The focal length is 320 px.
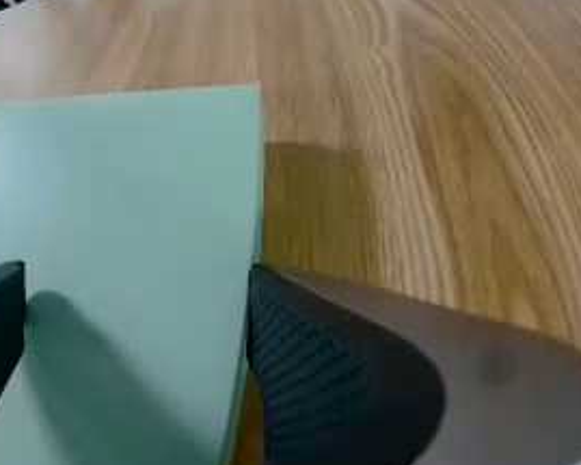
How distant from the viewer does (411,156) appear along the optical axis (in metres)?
0.167

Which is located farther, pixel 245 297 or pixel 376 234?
pixel 376 234

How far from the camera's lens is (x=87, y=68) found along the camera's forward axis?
0.218 m

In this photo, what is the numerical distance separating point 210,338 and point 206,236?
29mm

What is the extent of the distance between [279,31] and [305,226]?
0.152m

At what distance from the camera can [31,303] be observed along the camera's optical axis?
0.285ft

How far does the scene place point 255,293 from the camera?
0.092m

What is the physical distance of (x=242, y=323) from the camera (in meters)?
0.094

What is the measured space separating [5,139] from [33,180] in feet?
0.090

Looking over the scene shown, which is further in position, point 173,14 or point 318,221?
point 173,14

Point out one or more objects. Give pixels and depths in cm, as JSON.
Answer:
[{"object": "sheet", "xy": [78, 210], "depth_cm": 9.3}]

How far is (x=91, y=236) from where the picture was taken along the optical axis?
3.66 inches

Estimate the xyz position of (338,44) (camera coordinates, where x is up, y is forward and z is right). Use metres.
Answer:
(0.119, 0.206, 0.040)

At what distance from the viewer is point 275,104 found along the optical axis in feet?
0.611

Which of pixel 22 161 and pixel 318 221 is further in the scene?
pixel 318 221

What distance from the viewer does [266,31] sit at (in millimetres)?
218

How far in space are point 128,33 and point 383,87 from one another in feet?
0.749

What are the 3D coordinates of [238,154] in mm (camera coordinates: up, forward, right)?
(25, 109, -16)
